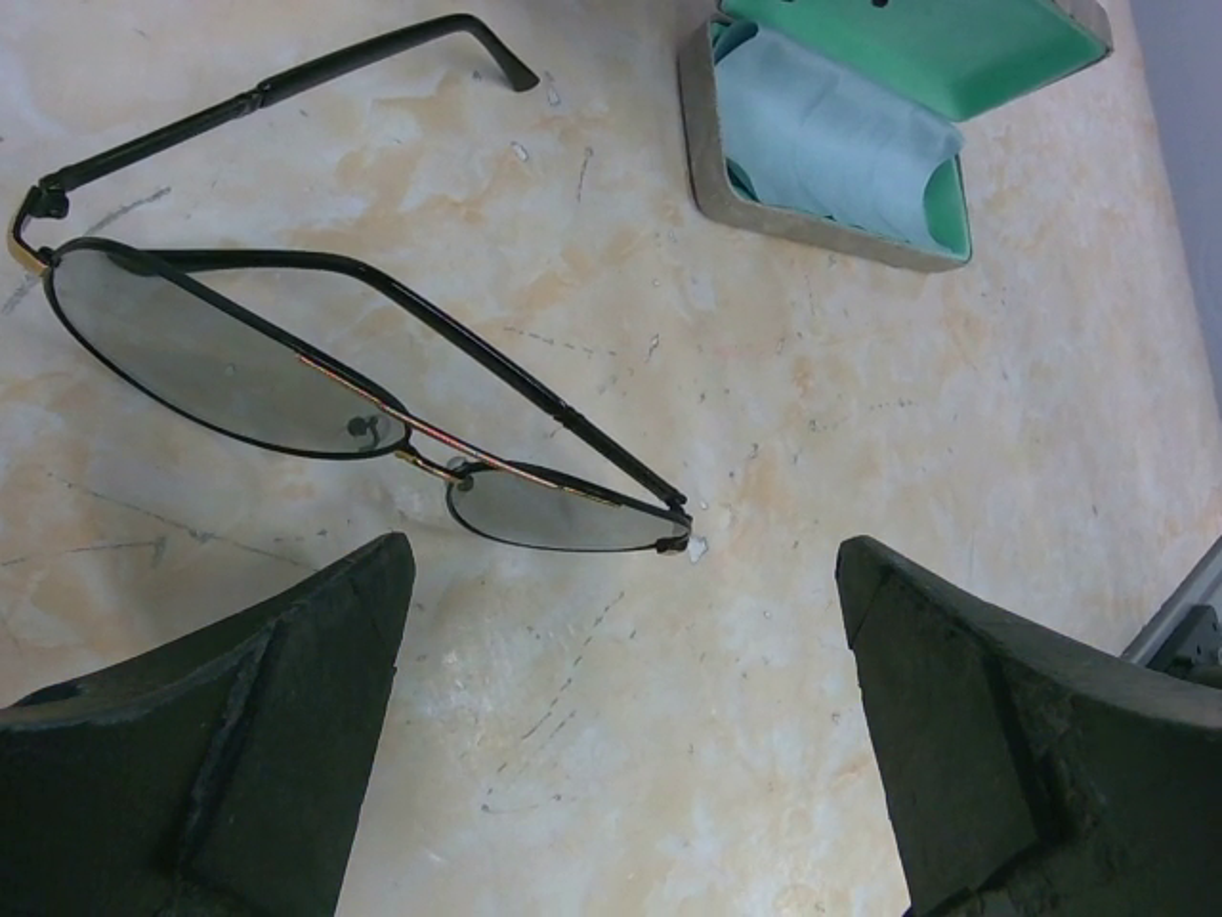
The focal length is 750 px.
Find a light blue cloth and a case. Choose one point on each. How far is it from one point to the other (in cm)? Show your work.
Light blue cloth: pixel (821, 142), depth ≈ 28.7 cm
Case: pixel (961, 58), depth ≈ 28.6 cm
Gap across the image ≈ 6.3 cm
Depth gap = 28.7 - 28.6 = 0.1 cm
Distance = sqrt(gap across the image^2 + depth gap^2) = sqrt(6.3^2 + 0.1^2) = 6.3 cm
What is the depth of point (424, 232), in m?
0.191
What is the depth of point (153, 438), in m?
0.149
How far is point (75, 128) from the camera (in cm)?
14.7
